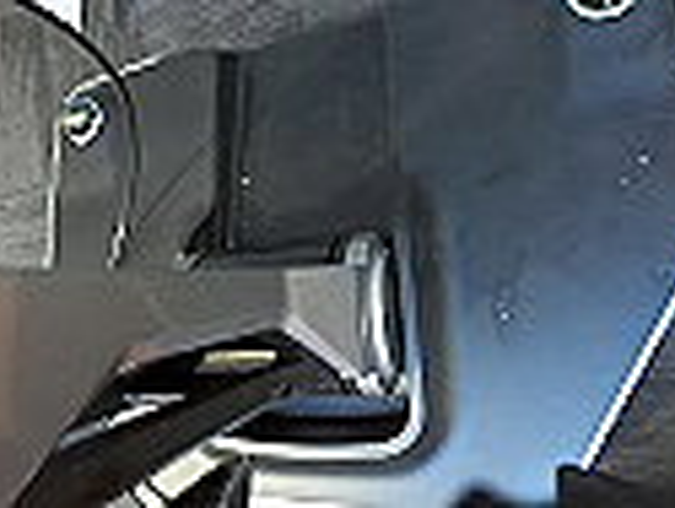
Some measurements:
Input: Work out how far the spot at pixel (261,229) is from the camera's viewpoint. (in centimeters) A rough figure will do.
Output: About 48 centimeters
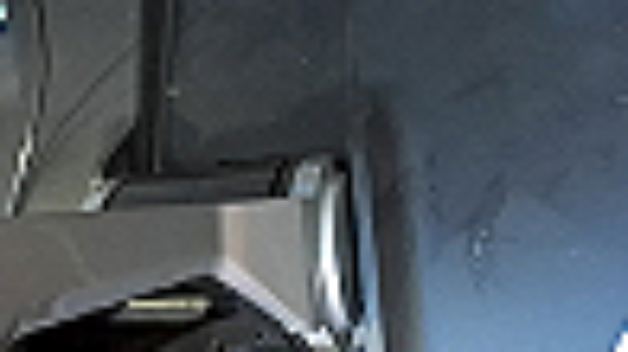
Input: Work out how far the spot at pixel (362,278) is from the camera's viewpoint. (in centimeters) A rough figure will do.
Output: About 37 centimeters
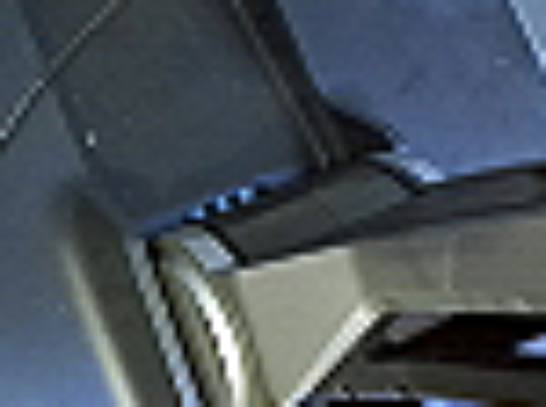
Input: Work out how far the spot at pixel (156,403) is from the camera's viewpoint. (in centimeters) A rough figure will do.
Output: About 37 centimeters
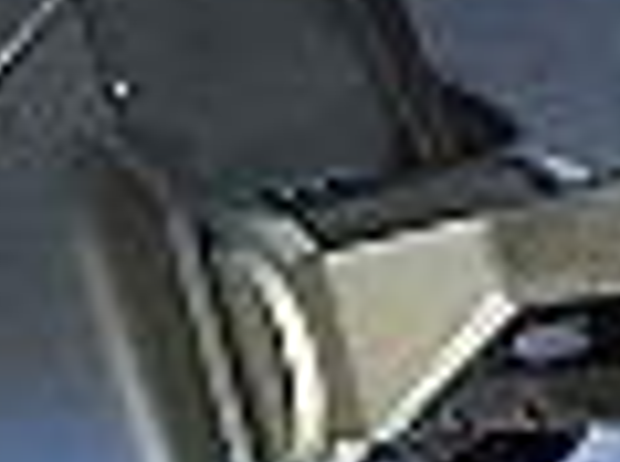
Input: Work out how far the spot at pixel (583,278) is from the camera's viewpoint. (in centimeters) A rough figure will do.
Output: About 27 centimeters
